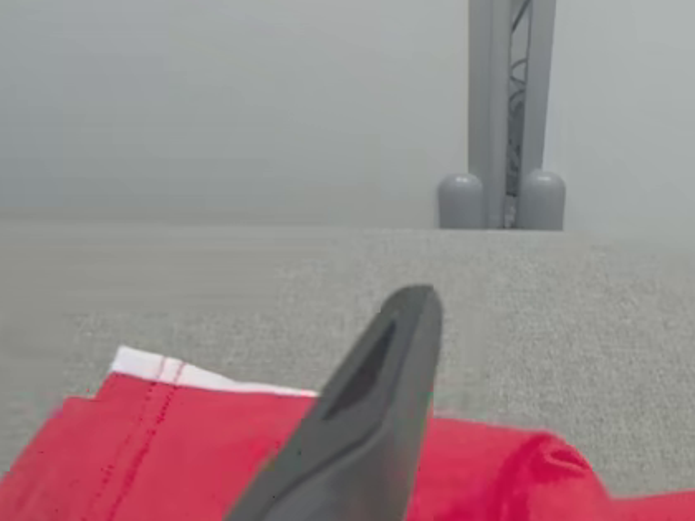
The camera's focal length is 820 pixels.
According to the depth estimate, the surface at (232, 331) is 14.6in from the camera.
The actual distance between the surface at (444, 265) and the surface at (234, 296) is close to 3.8in.
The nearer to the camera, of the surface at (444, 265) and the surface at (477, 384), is the surface at (477, 384).
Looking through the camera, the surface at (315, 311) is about 15.0in away.
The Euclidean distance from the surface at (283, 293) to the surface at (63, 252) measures 4.5in.
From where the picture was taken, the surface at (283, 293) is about 15.6in away.
